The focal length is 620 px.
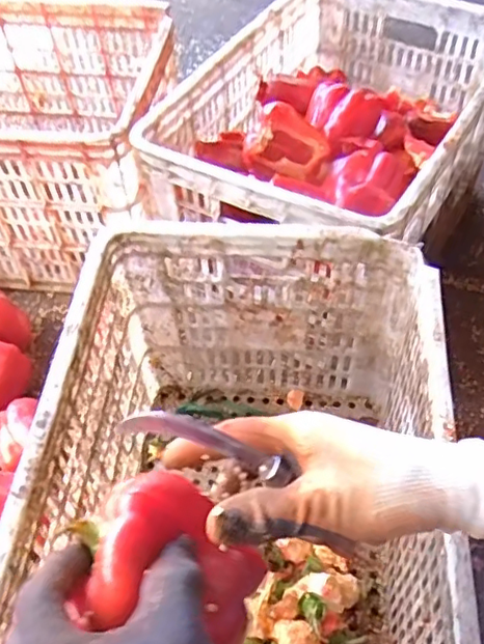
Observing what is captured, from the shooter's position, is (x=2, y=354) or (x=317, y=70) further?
(x=317, y=70)

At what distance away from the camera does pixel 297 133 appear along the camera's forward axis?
814 millimetres

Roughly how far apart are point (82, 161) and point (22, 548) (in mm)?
502

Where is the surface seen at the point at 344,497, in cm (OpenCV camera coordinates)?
(5.5, 9.4, 31.9)

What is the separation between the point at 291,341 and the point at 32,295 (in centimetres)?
43.9

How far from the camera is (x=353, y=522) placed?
0.32 metres

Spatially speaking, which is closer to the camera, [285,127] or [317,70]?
[285,127]

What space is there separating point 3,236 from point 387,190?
0.54 metres

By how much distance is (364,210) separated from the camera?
0.76 m

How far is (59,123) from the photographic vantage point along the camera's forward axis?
110.8cm

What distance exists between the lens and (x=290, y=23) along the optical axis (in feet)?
3.01

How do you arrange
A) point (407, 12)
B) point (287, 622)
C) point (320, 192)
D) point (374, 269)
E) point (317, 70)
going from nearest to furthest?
point (287, 622)
point (374, 269)
point (320, 192)
point (407, 12)
point (317, 70)

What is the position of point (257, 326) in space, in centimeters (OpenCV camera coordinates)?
(1.9, 0.7, 76.5)

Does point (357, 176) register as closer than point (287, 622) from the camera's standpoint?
No

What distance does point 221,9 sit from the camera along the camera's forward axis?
130.9 centimetres

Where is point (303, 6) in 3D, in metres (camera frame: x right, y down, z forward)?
(0.086, -0.427, 0.920)

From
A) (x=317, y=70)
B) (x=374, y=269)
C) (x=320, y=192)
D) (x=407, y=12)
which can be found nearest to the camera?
(x=374, y=269)

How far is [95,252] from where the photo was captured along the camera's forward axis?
650 millimetres

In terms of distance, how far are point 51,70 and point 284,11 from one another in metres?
0.38

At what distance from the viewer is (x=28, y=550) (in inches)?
17.97

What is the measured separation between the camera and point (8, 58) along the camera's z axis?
1039mm

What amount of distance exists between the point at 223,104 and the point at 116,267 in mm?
305

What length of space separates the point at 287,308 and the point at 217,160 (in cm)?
23.5
